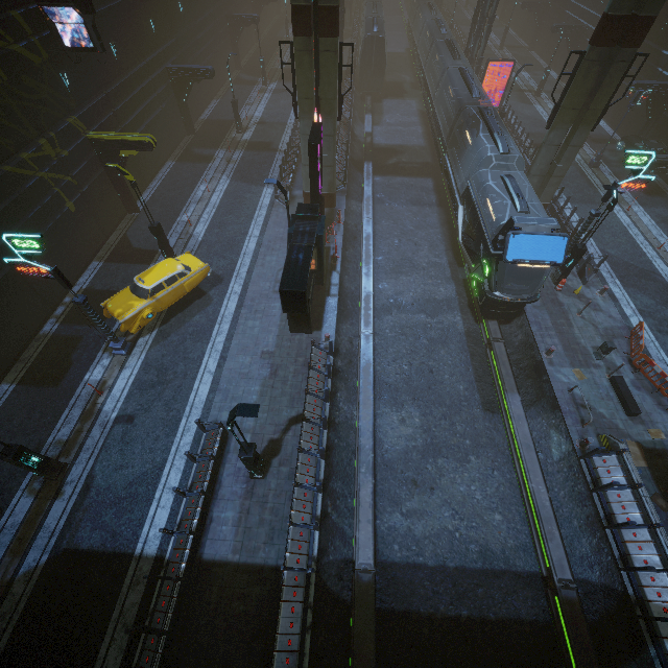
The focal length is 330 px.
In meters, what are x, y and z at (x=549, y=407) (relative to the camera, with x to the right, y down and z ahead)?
(9.63, 3.29, 14.92)

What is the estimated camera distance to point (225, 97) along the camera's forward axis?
35.2 meters

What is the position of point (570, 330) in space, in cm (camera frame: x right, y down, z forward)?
(1208, -19, 1706)

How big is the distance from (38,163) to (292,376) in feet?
52.0

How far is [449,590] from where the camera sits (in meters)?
11.5

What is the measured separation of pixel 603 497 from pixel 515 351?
7168 mm

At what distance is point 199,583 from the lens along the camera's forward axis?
10680 millimetres

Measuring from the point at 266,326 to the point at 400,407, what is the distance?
302 inches

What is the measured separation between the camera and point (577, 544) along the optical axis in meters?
12.1

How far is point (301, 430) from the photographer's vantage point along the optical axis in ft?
41.2

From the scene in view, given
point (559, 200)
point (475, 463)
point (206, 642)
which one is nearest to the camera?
point (206, 642)

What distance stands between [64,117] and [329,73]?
14.2m

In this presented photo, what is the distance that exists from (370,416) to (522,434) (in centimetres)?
644

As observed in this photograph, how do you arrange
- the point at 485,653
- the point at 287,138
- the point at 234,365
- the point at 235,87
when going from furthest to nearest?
the point at 235,87
the point at 287,138
the point at 234,365
the point at 485,653

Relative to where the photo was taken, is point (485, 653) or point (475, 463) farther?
point (475, 463)

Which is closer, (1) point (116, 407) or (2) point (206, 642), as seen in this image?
(2) point (206, 642)

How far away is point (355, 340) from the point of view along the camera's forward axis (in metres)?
17.7

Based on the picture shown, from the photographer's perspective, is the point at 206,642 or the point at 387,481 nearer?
the point at 206,642

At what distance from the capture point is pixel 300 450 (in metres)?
12.3

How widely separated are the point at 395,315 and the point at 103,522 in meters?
15.6

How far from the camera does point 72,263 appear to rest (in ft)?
60.8

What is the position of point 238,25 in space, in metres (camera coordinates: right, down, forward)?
(-10.66, -34.43, 37.28)

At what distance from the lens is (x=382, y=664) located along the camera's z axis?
34.1ft
